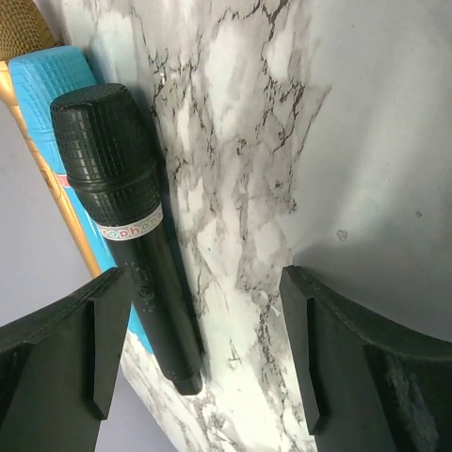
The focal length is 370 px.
If the arm slides the gold microphone located at 4,28 to the left in the image, does that move it toward or away from the black microphone located at 104,141?
Answer: Away from
Viewed upside down, would the black microphone located at 104,141 look lower in the photo than the gold microphone located at 4,28?
Answer: No
After releasing the black microphone located at 104,141, which way in the camera image should the wrist move to get to the gold microphone located at 4,28, left or right?
Answer: Left
